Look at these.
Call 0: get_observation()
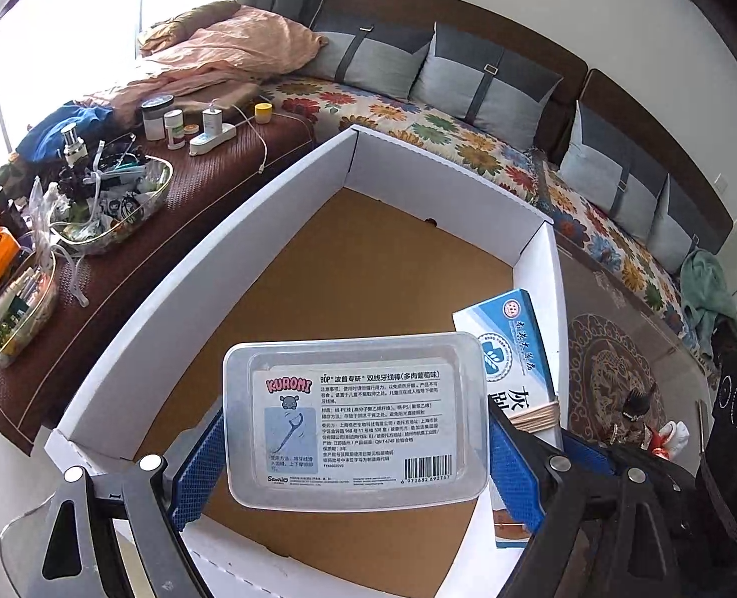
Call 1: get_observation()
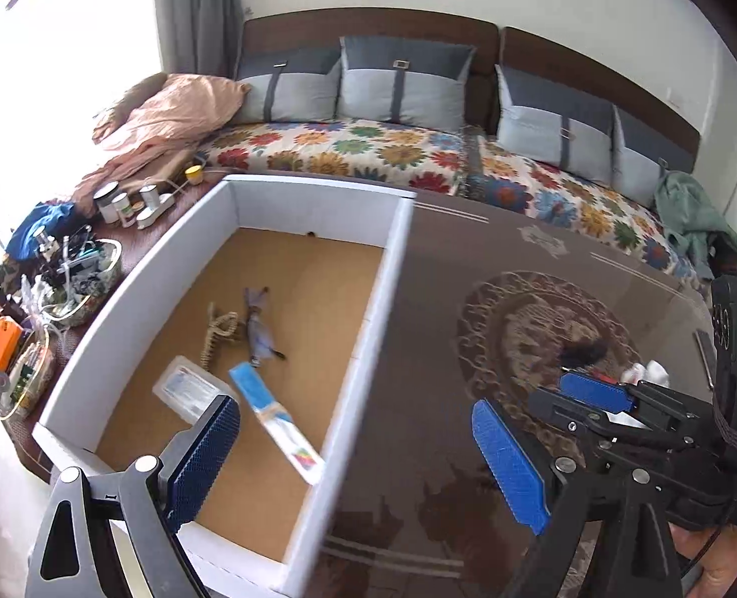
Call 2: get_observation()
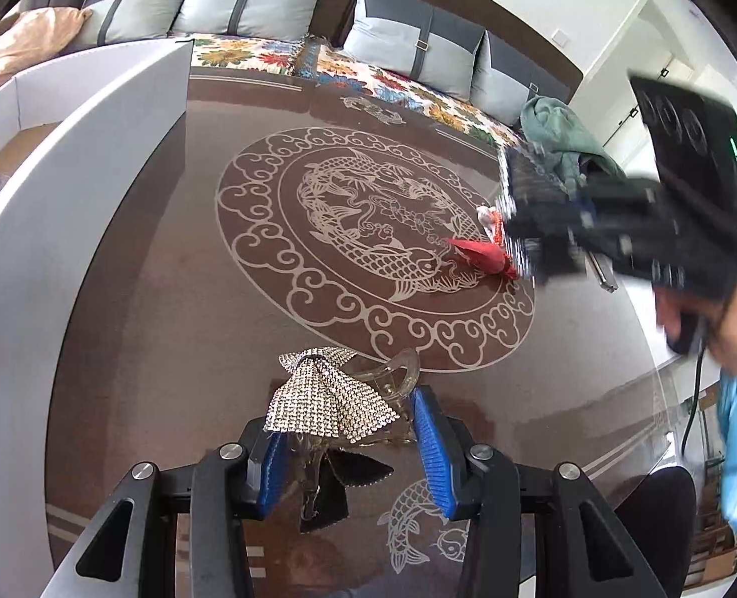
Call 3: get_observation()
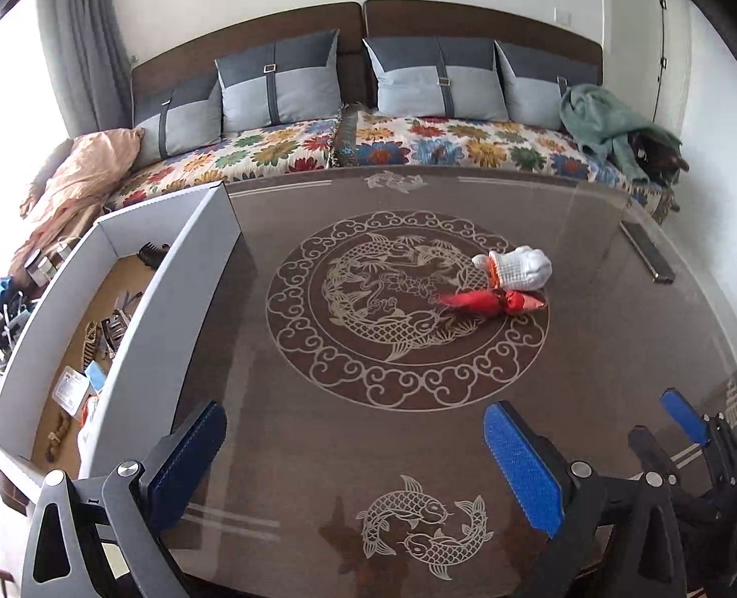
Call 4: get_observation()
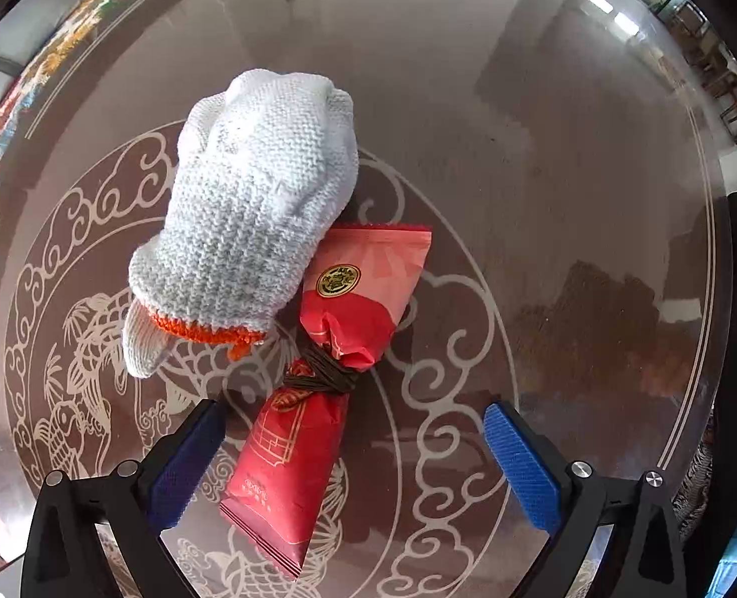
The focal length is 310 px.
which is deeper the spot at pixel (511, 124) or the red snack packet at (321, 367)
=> spot at pixel (511, 124)
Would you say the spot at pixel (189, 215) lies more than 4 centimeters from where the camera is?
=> yep
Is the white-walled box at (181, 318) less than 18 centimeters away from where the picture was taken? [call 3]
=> nope
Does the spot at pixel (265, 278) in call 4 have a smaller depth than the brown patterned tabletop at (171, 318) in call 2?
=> yep
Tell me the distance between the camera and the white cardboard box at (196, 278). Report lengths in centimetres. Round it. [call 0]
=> 21
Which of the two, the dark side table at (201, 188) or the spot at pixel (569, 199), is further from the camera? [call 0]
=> spot at pixel (569, 199)
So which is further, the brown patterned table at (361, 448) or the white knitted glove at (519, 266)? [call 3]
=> white knitted glove
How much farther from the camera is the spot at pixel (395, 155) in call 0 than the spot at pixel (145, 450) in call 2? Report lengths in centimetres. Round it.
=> 28
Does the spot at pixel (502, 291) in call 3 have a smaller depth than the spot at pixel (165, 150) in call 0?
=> yep
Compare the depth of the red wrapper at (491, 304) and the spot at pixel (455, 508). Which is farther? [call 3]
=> red wrapper at (491, 304)
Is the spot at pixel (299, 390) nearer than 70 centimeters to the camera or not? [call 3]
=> yep
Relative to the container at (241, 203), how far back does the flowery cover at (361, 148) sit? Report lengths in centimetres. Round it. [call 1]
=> 48
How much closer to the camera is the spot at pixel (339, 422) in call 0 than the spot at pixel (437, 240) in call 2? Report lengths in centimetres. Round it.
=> 22
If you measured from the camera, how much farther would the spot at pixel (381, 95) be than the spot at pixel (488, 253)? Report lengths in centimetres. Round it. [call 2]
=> 45
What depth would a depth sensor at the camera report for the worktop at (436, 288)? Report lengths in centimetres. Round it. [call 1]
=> 45
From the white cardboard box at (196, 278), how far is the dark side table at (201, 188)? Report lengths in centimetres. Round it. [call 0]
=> 42
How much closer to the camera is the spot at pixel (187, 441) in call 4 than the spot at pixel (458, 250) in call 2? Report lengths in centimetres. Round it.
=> 24
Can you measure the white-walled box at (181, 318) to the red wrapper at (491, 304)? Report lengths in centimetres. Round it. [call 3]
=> 36
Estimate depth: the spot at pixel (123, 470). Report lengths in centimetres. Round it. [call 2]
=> 11
